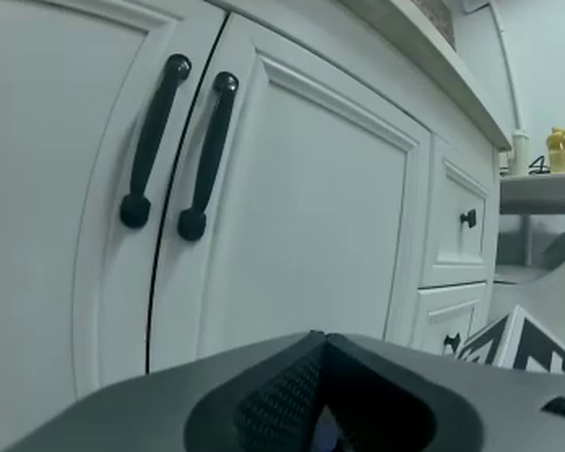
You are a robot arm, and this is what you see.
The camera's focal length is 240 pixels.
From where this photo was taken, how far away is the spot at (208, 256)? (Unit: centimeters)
approx. 18.4 cm
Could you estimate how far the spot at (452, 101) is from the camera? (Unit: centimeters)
approx. 33.9 cm
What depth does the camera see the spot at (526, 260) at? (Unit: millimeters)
approx. 879 mm
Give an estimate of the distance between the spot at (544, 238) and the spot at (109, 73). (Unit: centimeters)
approx. 161.3 cm
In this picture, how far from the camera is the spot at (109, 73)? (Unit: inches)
approx. 5.6 in
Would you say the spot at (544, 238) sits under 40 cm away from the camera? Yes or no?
no
